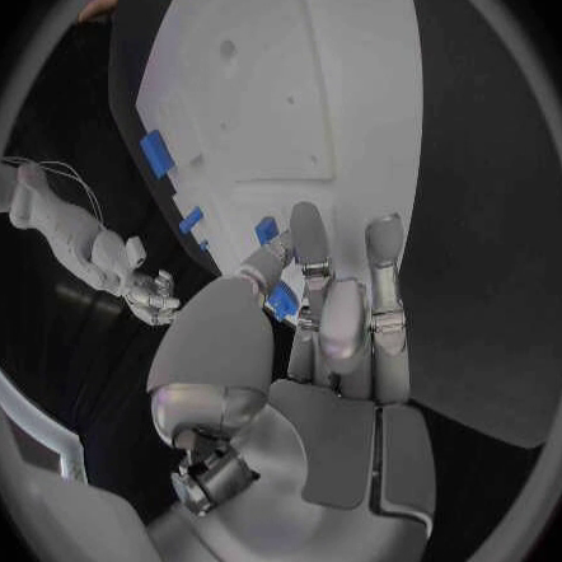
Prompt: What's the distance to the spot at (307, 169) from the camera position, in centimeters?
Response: 11.3 centimeters

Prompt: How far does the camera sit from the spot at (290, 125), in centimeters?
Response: 9.7 centimeters

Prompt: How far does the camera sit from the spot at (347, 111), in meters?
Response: 0.080 meters

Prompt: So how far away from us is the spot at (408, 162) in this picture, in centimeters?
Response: 7.7 centimeters

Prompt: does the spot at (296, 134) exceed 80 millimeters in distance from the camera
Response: yep

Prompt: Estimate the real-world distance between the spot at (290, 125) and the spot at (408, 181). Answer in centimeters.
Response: 8.1 centimeters

